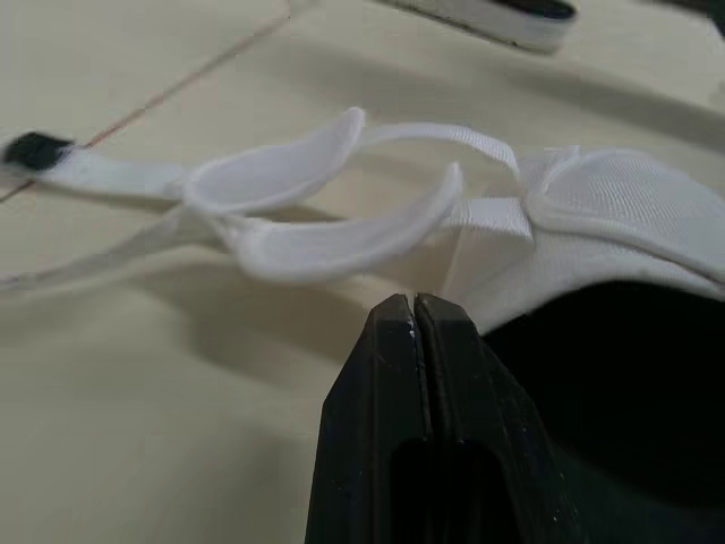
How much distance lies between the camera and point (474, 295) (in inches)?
4.30

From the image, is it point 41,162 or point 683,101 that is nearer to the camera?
point 41,162

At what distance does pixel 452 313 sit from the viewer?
81 millimetres

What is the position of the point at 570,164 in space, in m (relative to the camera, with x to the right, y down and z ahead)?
(0.060, -0.032, 0.130)

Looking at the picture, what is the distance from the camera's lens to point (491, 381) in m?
0.067

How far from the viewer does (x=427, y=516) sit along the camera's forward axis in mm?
61

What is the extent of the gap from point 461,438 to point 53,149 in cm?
19.3

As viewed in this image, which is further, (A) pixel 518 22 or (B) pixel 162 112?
(A) pixel 518 22

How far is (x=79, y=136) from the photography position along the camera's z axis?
0.642 feet

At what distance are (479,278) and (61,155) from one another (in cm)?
17.0

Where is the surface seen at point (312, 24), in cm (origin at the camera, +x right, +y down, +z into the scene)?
(-3.7, -17.9, 31.6)

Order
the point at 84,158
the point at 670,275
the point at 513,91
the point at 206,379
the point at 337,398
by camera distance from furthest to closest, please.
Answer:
the point at 513,91 > the point at 84,158 > the point at 206,379 > the point at 670,275 > the point at 337,398

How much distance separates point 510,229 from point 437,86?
0.660 ft

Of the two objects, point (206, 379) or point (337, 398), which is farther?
point (206, 379)

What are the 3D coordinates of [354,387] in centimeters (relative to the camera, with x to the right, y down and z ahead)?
(-0.2, 1.7, 6.7)

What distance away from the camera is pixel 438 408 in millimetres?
63

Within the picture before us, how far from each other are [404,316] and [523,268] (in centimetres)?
4.1

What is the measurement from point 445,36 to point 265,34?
0.137m

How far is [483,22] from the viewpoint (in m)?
0.351

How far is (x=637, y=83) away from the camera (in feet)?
1.113

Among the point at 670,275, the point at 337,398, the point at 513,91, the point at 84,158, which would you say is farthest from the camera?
the point at 513,91

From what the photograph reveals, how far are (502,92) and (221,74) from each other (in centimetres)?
17.4

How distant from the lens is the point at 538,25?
35.4 centimetres
